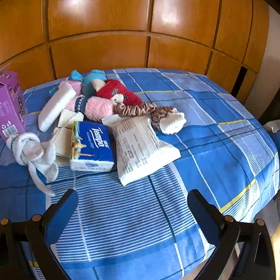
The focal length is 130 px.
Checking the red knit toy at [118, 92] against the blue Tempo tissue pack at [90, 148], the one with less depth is the blue Tempo tissue pack.
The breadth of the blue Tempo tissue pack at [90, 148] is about 5.2 cm.
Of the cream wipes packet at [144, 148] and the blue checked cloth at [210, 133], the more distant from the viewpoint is the blue checked cloth.
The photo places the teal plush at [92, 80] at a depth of 23.3 cm.
